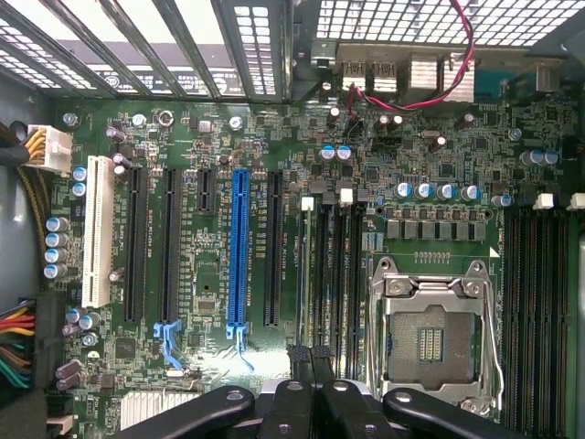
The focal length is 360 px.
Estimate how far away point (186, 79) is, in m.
0.190
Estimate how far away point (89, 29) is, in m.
0.144
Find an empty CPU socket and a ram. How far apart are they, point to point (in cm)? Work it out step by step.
Empty CPU socket: pixel (435, 339), depth ~ 21.4 cm
Ram: pixel (305, 274), depth ~ 21.5 cm
Offset in the image plane ~ 8.7 cm
Depth offset = 21.5 - 21.4 = 0.1 cm
Straight-line distance = sqrt(offset in the image plane**2 + depth offset**2) = sqrt(8.7**2 + 0.1**2) = 8.7 cm
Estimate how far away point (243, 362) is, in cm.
20.0
